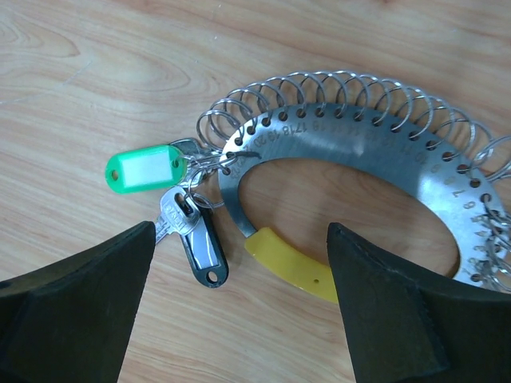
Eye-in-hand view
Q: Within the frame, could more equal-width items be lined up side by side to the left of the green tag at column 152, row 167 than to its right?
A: no
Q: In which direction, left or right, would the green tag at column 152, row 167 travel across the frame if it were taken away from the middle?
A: left
